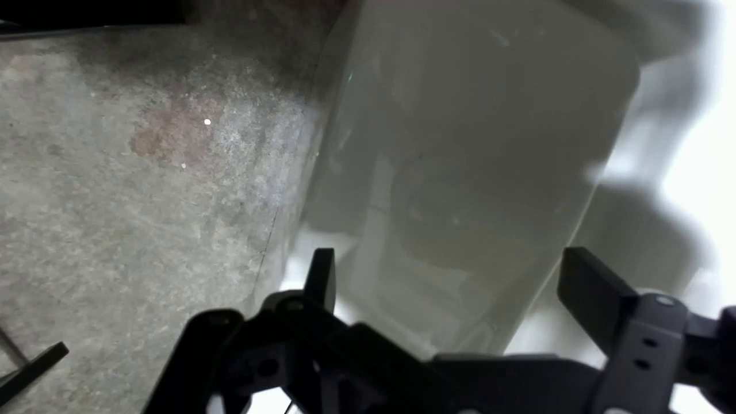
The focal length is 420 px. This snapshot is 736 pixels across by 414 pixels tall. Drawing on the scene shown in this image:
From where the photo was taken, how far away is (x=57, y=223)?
103.1cm

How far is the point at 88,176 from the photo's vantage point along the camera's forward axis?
101.7 cm

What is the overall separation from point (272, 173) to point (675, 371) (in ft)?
3.52

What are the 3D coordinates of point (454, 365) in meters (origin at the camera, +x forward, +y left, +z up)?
(0.094, -0.019, -0.035)

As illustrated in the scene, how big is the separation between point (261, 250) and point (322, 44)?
557 millimetres

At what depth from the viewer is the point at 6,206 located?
3.285 feet

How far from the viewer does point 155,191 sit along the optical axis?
105.4cm

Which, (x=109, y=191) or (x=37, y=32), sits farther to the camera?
(x=109, y=191)

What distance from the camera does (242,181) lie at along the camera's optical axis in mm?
1089

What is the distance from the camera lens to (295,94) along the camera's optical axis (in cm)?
106.2

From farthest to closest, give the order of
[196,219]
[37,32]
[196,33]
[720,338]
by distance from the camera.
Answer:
[196,219], [196,33], [37,32], [720,338]

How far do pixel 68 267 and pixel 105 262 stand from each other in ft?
0.28

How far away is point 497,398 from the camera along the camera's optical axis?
0.09 m

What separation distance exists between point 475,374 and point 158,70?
1.10 meters

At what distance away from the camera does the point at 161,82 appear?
3.265 feet

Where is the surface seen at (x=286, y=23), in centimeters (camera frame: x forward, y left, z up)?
(101.6, 20.6, 45.0)

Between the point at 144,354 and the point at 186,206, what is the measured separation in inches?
17.10

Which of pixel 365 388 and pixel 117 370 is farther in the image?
pixel 117 370

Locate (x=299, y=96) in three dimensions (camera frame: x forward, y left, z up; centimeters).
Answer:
(106.5, 18.1, 28.7)

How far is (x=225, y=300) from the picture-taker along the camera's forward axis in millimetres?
1155

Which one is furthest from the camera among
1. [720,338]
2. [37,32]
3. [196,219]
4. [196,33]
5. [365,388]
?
[196,219]

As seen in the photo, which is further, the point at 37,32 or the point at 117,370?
the point at 117,370

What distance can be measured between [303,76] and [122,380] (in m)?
0.96
